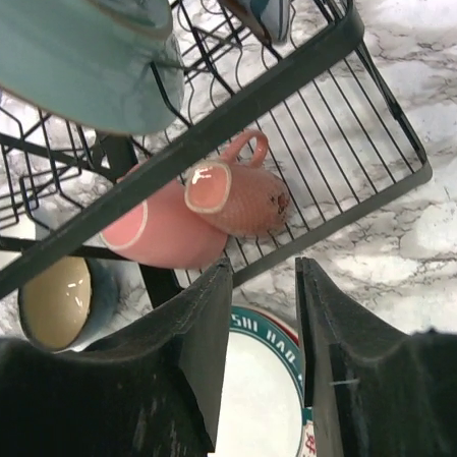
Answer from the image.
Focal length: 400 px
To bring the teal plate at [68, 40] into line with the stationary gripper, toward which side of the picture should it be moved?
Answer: Right.
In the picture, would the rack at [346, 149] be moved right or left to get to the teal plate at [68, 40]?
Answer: Left.
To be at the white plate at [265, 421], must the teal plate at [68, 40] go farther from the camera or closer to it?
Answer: Farther.
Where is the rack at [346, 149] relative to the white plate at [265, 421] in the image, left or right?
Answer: Right.
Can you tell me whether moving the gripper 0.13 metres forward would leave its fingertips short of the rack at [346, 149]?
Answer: Yes.
